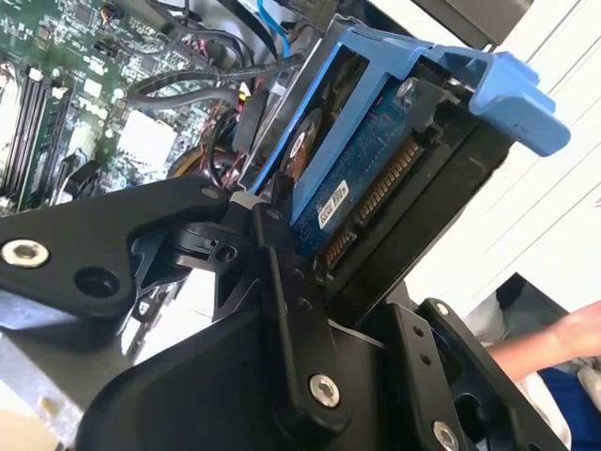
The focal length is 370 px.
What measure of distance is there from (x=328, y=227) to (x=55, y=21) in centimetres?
33.9

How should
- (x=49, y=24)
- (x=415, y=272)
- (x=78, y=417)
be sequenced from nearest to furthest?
(x=78, y=417)
(x=49, y=24)
(x=415, y=272)

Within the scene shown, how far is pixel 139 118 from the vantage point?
13.65 inches

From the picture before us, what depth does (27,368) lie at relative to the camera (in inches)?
2.38

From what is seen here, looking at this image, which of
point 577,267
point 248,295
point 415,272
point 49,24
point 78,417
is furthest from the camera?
point 577,267

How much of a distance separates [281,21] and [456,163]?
193mm

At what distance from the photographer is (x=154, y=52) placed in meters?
0.319

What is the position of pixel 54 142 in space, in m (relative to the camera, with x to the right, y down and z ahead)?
(-0.237, -0.079, 0.357)

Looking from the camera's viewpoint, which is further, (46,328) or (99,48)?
(99,48)

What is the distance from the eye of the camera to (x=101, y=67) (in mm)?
327

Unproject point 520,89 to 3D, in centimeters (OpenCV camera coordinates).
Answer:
(4.8, -2.9, 8.0)

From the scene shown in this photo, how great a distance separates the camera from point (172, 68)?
327 mm

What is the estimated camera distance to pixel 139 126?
0.350 meters

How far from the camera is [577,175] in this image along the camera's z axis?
1.278 ft

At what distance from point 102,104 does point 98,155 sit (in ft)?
0.172

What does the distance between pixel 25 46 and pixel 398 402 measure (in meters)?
0.403

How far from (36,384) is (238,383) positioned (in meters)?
0.033

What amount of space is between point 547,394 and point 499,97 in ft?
2.697

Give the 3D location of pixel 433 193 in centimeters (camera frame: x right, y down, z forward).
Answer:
(3.3, -0.8, 9.2)

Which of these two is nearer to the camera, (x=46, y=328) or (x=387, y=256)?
(x=46, y=328)

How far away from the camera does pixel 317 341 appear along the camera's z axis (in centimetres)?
7.5

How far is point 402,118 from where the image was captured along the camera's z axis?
0.330 feet

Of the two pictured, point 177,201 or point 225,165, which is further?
point 225,165
